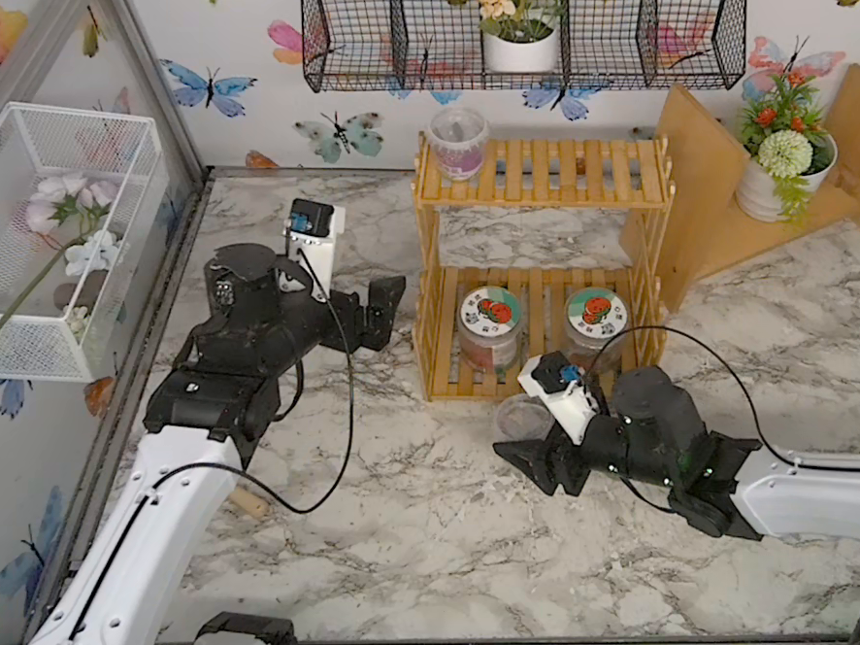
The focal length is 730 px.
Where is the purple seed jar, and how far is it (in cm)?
(458, 133), 80.7 cm
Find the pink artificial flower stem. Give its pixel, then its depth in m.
(68, 207), 0.759 m
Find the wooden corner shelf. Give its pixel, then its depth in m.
(695, 224), 0.955 m
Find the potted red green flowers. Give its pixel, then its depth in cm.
(783, 131), 95.9 cm
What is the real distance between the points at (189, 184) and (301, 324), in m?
0.72
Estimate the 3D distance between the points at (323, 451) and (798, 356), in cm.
65.1
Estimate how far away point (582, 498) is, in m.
0.89
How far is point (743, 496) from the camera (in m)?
0.61
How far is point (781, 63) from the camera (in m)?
1.10
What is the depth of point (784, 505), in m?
0.60
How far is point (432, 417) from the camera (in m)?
0.96
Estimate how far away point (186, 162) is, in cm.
122.4
